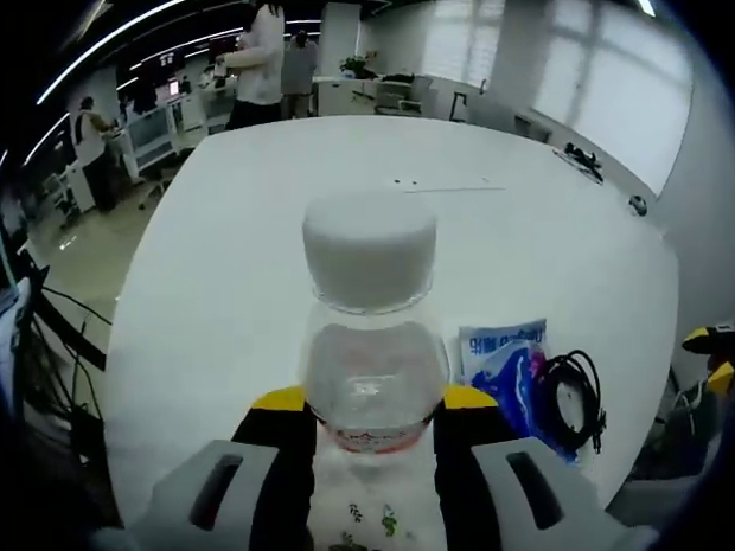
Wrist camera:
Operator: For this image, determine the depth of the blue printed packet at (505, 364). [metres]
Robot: about 0.173 metres
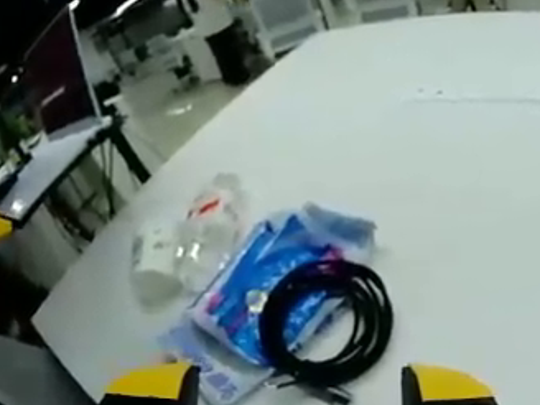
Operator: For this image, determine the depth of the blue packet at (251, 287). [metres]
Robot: about 0.309 metres
